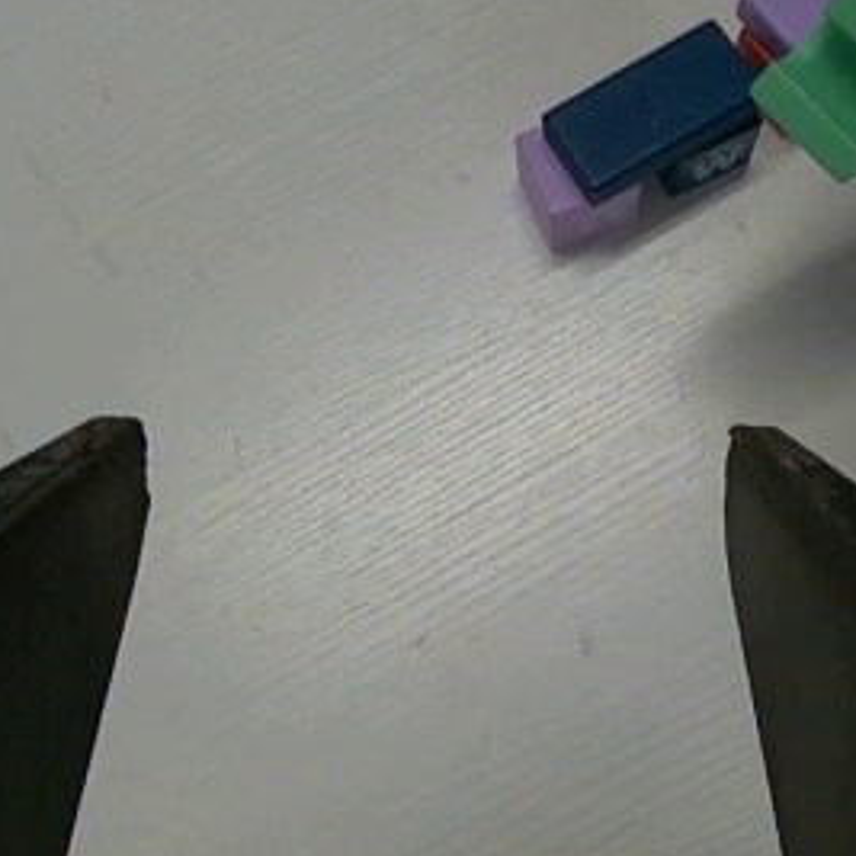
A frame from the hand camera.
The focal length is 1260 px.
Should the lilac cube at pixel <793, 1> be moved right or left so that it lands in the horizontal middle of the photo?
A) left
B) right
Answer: A
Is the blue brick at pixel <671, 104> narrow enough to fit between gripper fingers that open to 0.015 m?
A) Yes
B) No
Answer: B
